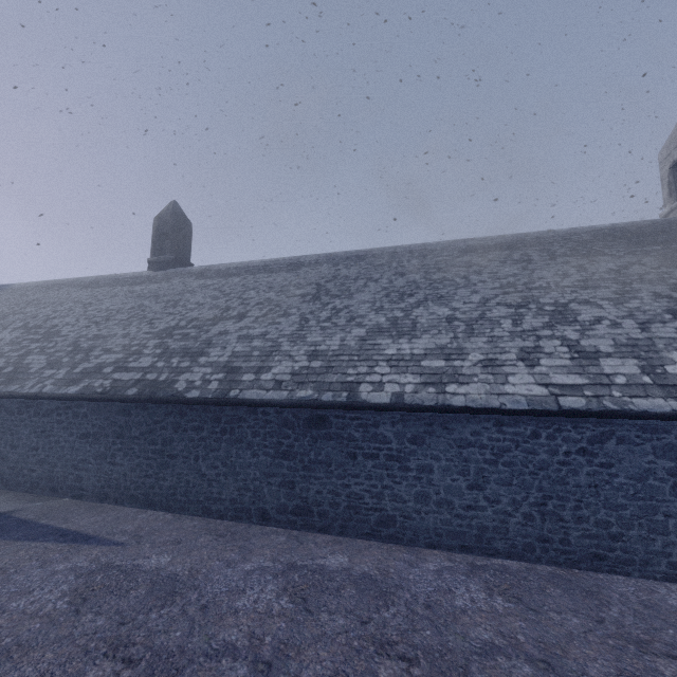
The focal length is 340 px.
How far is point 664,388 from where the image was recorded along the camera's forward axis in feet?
20.7

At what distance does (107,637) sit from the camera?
174 inches

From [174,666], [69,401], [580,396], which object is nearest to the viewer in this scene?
[174,666]

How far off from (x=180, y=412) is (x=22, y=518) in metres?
4.25

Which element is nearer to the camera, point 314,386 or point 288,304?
point 314,386

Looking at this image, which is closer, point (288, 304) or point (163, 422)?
point (163, 422)

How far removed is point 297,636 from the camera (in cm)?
446

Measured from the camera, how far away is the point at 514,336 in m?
8.27

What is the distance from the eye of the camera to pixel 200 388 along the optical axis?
349 inches

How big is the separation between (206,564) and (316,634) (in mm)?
2714

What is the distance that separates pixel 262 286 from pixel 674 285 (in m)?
13.0

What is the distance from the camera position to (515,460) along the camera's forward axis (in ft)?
21.7

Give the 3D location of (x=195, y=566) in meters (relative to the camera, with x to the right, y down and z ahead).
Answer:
(-2.59, 4.12, 6.12)

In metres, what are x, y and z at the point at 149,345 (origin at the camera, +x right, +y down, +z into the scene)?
(-6.34, 0.23, 11.36)

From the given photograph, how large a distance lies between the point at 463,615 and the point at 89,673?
15.7 ft

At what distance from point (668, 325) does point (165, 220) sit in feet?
68.2

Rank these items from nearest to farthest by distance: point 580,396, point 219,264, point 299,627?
point 299,627 → point 580,396 → point 219,264

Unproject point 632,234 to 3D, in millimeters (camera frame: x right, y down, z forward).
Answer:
(9932, -3525, 11453)

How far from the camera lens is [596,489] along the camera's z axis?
6.21 m

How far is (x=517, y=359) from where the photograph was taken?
7.64 metres

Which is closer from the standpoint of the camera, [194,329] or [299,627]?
[299,627]

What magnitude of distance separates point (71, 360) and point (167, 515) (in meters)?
6.86

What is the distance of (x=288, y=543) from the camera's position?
703 cm
